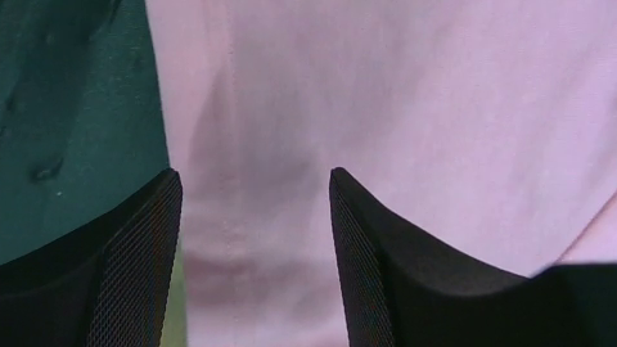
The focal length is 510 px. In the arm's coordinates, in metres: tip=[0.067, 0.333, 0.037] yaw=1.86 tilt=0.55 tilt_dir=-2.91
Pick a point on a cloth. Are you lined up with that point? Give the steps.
Cloth: pixel (492, 81)
Going straight down, the gripper lands at: (253, 158)
Error right in the picture: about 0.073 m
Error up in the picture: about 0.025 m
Picture right, in the arm's axes = (cos(yaw), sin(yaw)) = (cos(1.86), sin(1.86)) = (-0.285, 0.958)
Picture up, in the arm's axes = (-sin(yaw), cos(yaw)) = (-0.958, -0.285)
Move = error right * picture right + error up * picture up = 0.073 * (-0.285, 0.958) + 0.025 * (-0.958, -0.285) = (-0.045, 0.063) m
Goal = tip + move = (0.067, 0.333) + (-0.045, 0.063) = (0.022, 0.396) m
Distance to move = sqrt((-0.045)^2 + 0.063^2) = 0.077 m
Lined up (within 0.02 m)? 0.077 >= 0.02, so no
